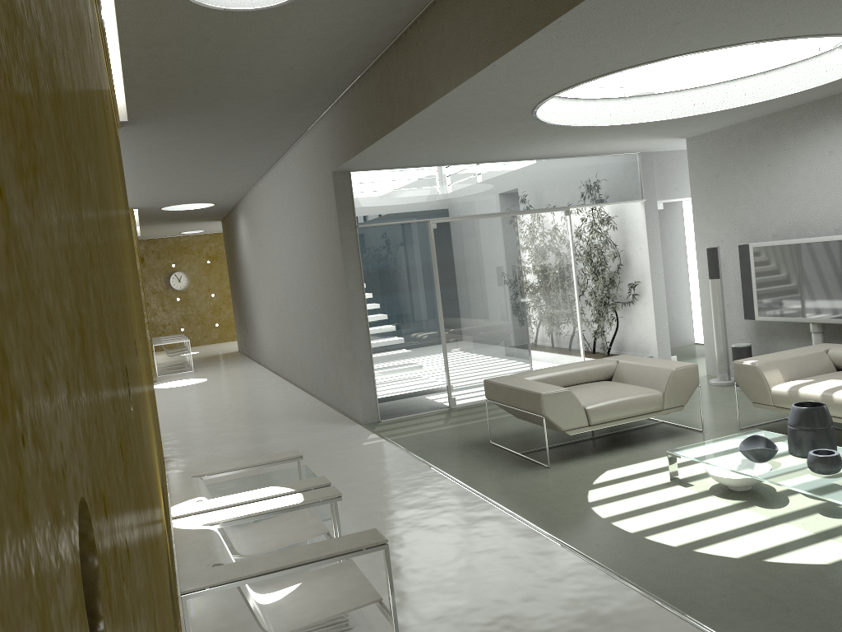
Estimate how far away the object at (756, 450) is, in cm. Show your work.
Edges: (747, 436), (770, 459)
Real size: about 19.7 cm
Size in pixels = sqrt((770 - 747)^2 + (459 - 436)^2) = 33 px
Focal length: about 730 px
Distance = focal length * real size / size in pixels = 730 * 19.7 / 33 = 435.8 cm
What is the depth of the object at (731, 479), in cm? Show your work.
Edges: (705, 467), (757, 482)
Real size: about 34.3 cm
Size in pixels = sqrt((757 - 705)^2 + (482 - 467)^2) = 54 px
Distance = focal length * real size / size in pixels = 730 * 34.3 / 54 = 463.7 cm
